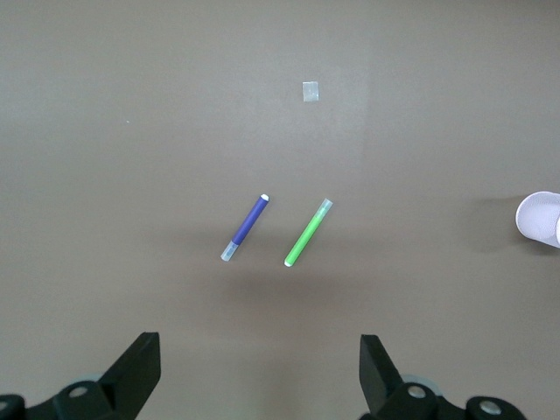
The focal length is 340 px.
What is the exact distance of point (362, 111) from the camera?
0.55 m

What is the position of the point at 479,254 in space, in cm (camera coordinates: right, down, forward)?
(33.7, 6.9, 57.5)

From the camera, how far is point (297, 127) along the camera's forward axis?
0.55m

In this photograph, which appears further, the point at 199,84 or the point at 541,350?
the point at 541,350

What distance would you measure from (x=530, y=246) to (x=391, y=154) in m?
0.29

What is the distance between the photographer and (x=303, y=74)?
539mm

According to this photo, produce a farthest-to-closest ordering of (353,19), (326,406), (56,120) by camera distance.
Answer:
(326,406)
(56,120)
(353,19)

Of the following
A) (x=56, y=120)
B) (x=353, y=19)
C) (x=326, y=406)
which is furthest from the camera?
(x=326, y=406)

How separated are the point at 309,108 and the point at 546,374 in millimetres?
631

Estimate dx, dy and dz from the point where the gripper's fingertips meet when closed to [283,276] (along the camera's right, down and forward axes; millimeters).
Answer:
(12, 46, 429)

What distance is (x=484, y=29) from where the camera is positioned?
1.699 feet

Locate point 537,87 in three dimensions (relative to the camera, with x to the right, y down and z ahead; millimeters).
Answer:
(401, -198, 529)

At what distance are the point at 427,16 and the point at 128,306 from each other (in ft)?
2.29

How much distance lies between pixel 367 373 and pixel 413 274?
489mm

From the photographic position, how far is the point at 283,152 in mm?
559

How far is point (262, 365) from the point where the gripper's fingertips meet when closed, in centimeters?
50.8

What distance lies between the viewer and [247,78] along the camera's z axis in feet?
1.78

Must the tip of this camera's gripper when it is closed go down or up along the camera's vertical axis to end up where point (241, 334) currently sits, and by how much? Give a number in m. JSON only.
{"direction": "down", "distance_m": 0.157}

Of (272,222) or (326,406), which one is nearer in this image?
(272,222)

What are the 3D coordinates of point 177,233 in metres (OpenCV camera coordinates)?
(-0.183, 0.034, 0.588)

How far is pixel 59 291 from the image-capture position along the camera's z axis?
61.4 cm

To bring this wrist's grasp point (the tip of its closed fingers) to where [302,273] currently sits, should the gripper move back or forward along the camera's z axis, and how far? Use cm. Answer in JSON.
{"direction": "forward", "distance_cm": 42.7}

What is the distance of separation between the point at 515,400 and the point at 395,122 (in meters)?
0.55

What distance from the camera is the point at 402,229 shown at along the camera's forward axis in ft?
1.88

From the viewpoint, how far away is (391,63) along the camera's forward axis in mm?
531
